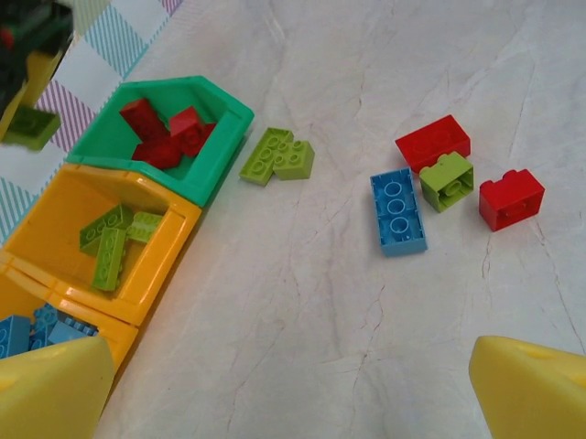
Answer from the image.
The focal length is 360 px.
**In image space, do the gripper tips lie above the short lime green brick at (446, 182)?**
no

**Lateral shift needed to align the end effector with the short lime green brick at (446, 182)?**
right: 11.0 cm

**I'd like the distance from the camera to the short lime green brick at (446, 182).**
~24.9 cm

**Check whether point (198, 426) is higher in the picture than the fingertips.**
no

